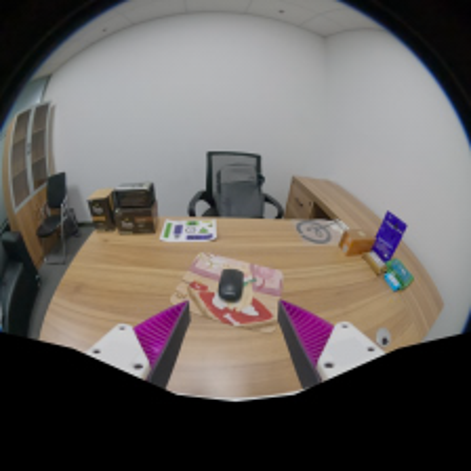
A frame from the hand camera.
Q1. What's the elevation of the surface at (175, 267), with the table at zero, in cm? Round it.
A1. 0

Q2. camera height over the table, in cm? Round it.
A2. 37

